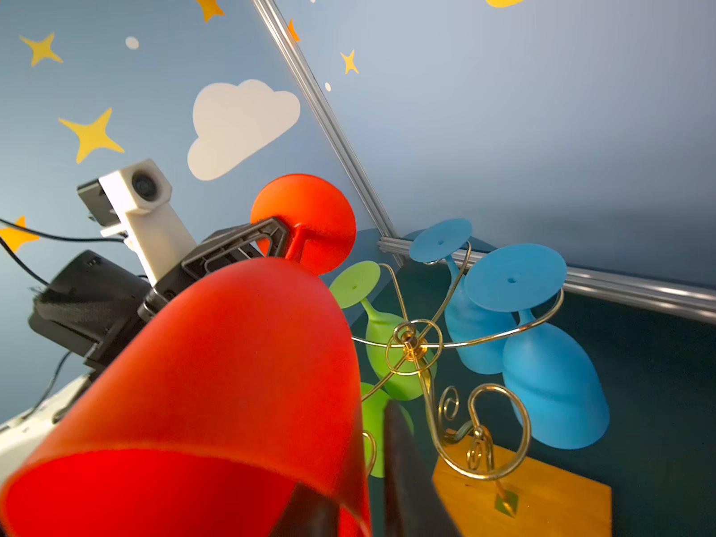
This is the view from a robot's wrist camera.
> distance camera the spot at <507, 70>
0.415 m
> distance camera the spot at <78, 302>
0.237 m
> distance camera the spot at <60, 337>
0.255 m
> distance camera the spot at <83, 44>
0.533 m
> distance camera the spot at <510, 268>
0.258 m
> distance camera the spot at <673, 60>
0.302 m
